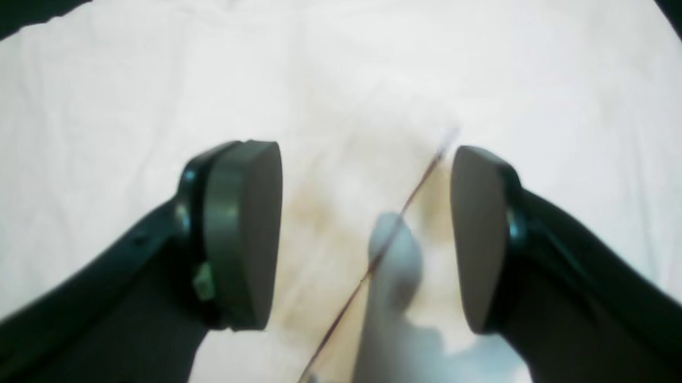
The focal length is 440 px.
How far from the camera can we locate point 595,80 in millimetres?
223

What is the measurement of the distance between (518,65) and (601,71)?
0.137ft

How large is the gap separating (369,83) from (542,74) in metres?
0.092

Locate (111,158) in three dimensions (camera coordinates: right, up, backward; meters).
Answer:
(-0.138, 0.020, -0.271)

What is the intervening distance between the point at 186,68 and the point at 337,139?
10.2 centimetres

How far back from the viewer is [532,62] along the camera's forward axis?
0.750 ft

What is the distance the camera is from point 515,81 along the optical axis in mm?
231

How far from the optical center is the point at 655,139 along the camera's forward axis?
216mm

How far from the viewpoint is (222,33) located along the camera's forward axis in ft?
0.853

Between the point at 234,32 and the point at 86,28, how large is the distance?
0.319 ft

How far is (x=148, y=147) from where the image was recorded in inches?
10.49

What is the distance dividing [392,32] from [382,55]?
0.046 feet

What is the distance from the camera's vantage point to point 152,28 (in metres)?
0.269

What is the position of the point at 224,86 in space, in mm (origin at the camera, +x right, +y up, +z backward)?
(-67, 60, -258)

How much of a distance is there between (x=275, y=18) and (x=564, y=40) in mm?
158

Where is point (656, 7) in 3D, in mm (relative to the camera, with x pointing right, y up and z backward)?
(163, 95, -220)

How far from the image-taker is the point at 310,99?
0.247 metres

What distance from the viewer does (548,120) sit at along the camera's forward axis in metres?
0.226
